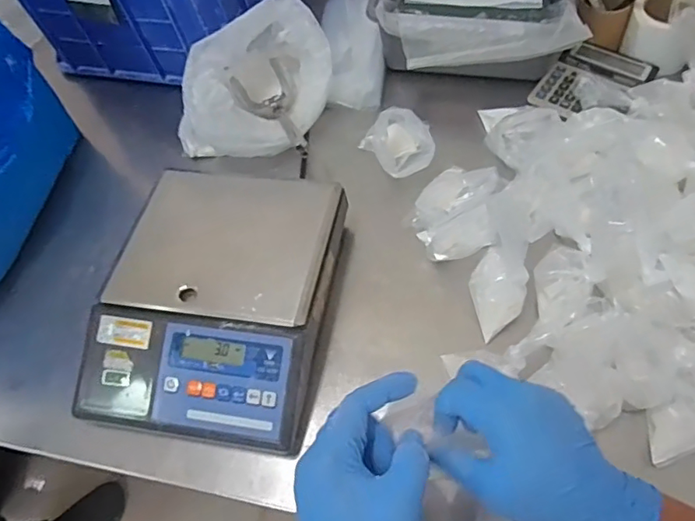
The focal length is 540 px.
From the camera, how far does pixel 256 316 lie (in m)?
0.60

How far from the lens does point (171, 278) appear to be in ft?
2.07

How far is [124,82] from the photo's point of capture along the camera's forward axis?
0.97m

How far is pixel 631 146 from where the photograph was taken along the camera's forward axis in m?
0.61

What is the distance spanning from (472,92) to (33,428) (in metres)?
0.77

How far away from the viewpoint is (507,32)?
0.74 meters

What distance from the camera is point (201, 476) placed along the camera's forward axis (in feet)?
2.02

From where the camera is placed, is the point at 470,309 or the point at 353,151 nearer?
the point at 470,309

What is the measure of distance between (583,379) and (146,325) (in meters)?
0.48

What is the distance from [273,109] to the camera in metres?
0.83

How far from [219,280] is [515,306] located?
1.120 ft

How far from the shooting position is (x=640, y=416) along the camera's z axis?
56.3cm

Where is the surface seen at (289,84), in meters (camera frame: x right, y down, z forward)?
(-0.093, -0.288, 0.869)

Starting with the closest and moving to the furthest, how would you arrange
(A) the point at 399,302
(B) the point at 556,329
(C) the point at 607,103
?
(B) the point at 556,329
(A) the point at 399,302
(C) the point at 607,103

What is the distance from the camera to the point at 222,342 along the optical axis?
60.6cm

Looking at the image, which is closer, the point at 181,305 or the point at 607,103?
the point at 181,305

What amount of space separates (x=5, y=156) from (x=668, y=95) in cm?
91.0

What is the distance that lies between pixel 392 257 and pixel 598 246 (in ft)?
0.85

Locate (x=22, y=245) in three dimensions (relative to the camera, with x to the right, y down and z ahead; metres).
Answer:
(-0.457, -0.023, 0.795)

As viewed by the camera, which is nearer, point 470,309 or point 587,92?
point 470,309

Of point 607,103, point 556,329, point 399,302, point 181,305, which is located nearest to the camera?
point 556,329

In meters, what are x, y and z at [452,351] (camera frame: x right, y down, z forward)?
(0.126, 0.108, 0.635)

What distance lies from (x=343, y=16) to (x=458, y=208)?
1.517 feet
